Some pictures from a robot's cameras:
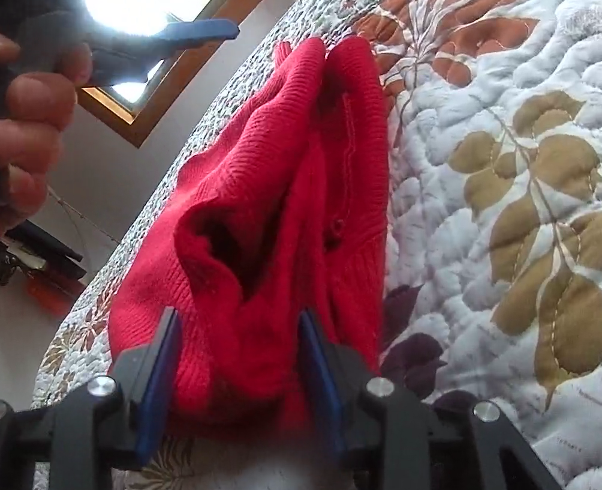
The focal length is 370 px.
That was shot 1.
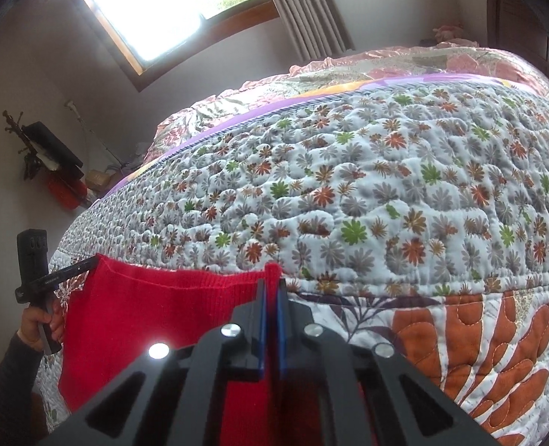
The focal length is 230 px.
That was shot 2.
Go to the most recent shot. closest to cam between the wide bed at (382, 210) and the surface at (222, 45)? The wide bed at (382, 210).
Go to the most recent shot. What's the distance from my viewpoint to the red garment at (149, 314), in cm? That's 16.4cm.
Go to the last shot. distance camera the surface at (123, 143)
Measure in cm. 204.2cm or so.
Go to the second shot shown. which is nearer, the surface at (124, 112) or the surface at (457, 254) It looks like the surface at (457, 254) is nearer.
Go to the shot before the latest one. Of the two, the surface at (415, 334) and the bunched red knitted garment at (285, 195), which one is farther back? the bunched red knitted garment at (285, 195)
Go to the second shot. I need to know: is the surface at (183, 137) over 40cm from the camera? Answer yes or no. Yes
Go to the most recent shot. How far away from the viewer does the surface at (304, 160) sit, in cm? 15.5cm or so.
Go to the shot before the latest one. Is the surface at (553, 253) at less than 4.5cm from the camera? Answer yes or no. No
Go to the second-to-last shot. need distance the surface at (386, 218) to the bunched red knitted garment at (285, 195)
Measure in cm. Around 4.3cm.
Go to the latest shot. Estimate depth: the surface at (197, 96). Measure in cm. Somewhere near 159.2cm.
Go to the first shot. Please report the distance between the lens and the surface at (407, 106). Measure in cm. Close to 17.0cm.
